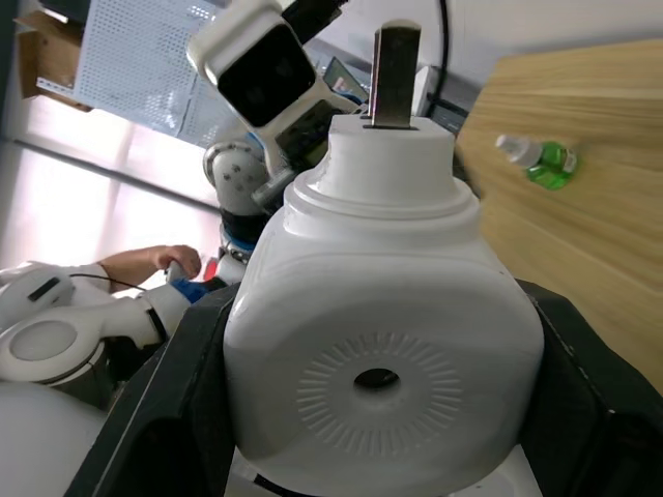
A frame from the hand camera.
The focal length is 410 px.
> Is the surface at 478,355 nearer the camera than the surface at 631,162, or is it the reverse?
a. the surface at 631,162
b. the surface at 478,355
b
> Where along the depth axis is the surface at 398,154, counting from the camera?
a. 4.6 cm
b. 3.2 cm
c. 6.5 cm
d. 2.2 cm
c
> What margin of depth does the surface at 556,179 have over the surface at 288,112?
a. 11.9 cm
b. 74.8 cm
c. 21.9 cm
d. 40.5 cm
c
